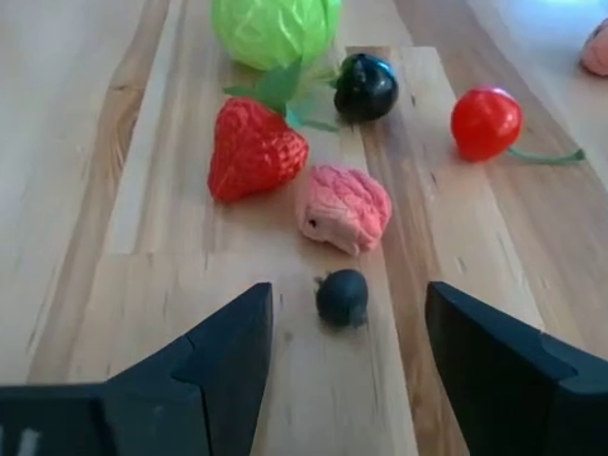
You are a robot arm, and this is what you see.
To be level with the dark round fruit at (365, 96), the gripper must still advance 6 centimeters.
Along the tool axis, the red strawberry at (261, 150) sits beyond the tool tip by 3 centimeters.
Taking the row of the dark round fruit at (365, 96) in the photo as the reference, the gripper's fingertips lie below it.
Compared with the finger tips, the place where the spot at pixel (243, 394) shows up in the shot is lower.
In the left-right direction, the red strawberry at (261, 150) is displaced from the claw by 3 centimeters to the left.
